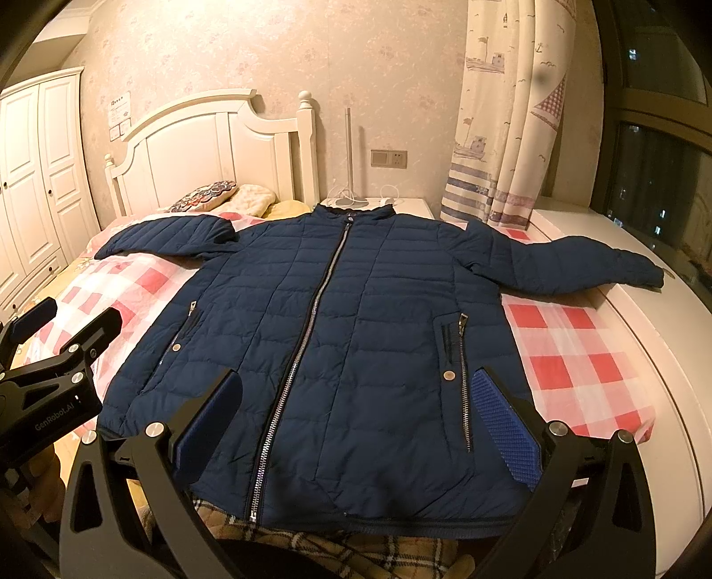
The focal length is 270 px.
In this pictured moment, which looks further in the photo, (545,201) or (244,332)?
(545,201)

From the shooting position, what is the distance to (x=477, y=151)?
854mm

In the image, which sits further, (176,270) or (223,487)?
(176,270)

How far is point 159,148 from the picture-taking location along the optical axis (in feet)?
3.700

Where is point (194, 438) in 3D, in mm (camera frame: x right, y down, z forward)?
(-52, 46, 67)

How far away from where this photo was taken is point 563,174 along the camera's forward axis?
0.688m

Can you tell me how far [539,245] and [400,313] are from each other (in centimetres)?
35.7

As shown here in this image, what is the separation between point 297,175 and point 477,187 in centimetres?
84.4

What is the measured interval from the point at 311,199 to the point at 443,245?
968 mm

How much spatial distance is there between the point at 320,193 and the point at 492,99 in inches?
36.61

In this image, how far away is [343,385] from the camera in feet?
0.857

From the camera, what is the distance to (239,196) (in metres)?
1.130

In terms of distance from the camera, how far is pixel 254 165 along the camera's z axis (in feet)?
3.987

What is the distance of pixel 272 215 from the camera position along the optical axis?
1156 millimetres

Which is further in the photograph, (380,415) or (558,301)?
(558,301)

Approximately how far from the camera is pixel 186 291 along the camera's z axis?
405mm

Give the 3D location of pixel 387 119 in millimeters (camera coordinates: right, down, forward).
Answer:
(136, -815, 1088)

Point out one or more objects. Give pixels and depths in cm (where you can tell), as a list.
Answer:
- navy quilted jacket (356, 321): 33.8 cm
- plaid cloth (311, 543)
- white ledge (668, 356)
